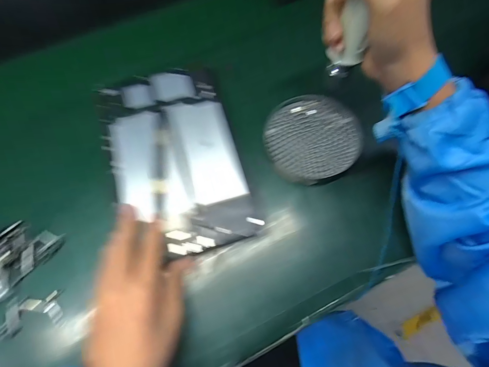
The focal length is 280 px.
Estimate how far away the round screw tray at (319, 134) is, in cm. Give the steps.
Endpoints: (262, 138), (363, 138)
True size ~ 12.9 cm
Size in the image = 363 - 262 = 101 px
Depth = focal length * true size / size in the image = 280 * 12.9 / 101 = 35.8 cm
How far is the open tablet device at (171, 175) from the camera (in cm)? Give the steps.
Endpoints: (141, 77), (204, 252)
True size ~ 22.2 cm
Size in the image = sqrt((204 - 141)**2 + (252 - 77)**2) = 186 px
Depth = focal length * true size / size in the image = 280 * 22.2 / 186 = 33.4 cm
